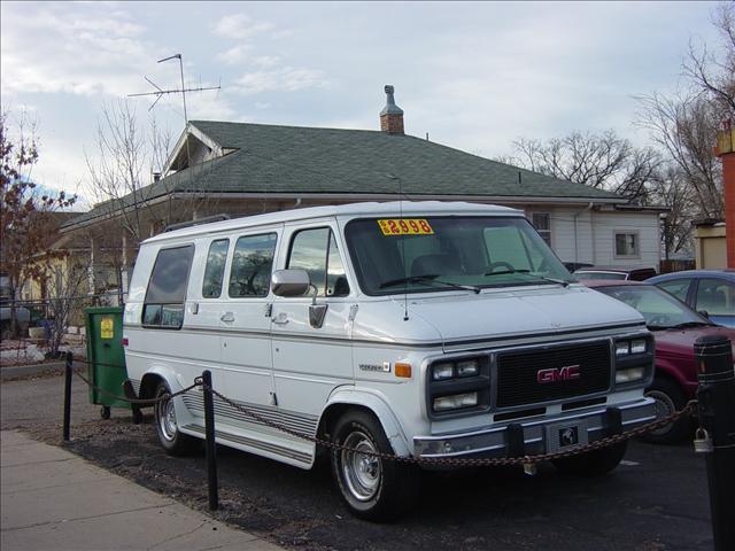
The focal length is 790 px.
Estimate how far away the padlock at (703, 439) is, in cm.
371.5
